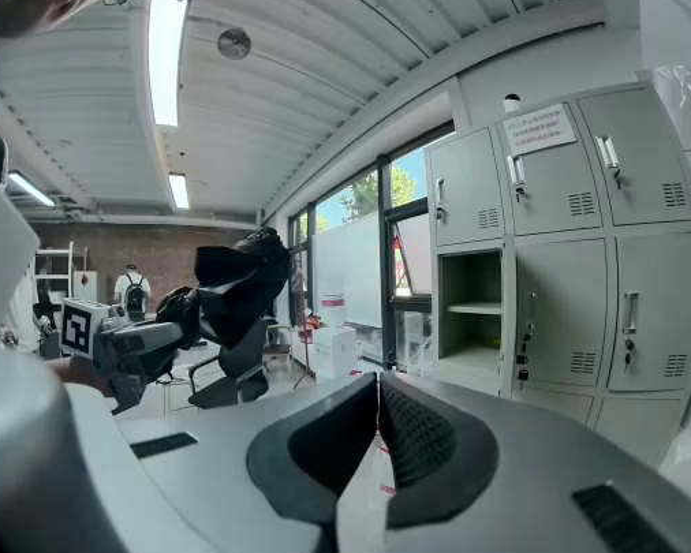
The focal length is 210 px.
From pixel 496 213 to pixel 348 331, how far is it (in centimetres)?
160.8

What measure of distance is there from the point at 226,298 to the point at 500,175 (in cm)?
82.9

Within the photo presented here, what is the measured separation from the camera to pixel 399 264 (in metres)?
2.081

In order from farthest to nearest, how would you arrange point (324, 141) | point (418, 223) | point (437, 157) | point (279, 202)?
point (279, 202) > point (324, 141) > point (418, 223) > point (437, 157)

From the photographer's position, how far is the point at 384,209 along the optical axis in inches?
79.49

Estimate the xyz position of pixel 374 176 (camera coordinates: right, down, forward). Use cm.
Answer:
(32.3, -117.6, 226.7)

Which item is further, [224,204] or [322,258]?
[224,204]

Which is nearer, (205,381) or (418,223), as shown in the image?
(418,223)

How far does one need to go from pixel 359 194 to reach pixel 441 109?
54.18 inches

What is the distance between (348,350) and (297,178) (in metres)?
2.645

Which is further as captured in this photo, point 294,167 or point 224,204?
point 224,204

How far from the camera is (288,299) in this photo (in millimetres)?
4230

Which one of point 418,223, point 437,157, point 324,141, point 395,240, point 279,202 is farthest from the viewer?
point 279,202

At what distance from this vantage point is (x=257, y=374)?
1.746 metres

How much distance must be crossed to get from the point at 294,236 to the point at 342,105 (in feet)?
9.367

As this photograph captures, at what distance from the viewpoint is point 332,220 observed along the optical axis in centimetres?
304.2

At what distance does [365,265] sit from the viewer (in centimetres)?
236.8

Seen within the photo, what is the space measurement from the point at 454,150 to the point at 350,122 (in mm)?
1734

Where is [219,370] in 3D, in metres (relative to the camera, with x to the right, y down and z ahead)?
(-1.936, 1.407, 2.809)

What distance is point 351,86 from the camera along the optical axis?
4.919ft

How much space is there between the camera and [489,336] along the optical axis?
3.006 ft

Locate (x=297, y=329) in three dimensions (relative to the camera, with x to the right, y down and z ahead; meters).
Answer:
(-0.845, 0.915, 3.529)

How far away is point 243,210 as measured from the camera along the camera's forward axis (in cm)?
464.8
